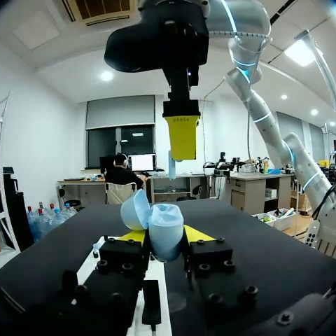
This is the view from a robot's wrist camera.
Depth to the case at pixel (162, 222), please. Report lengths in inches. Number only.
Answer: 3.9
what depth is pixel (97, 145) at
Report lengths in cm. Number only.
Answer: 298.5
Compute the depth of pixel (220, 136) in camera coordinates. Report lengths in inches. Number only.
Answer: 119.0
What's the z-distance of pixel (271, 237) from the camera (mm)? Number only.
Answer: 274
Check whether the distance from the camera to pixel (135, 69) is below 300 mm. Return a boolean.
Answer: True
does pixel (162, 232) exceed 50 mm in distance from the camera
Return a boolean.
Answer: True
